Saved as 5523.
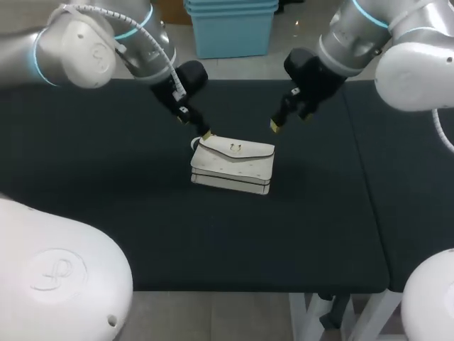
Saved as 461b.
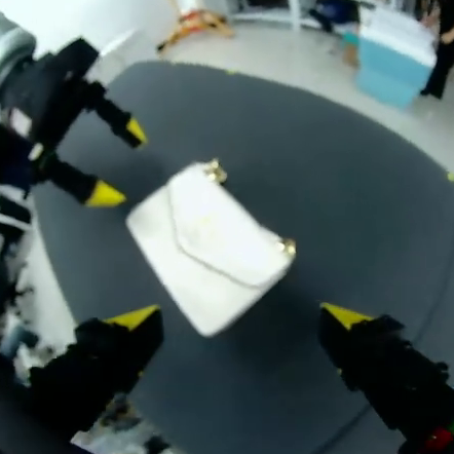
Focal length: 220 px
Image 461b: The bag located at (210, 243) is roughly 13.9 centimeters across.
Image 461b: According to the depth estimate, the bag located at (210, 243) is 25.6 centimeters from the camera.
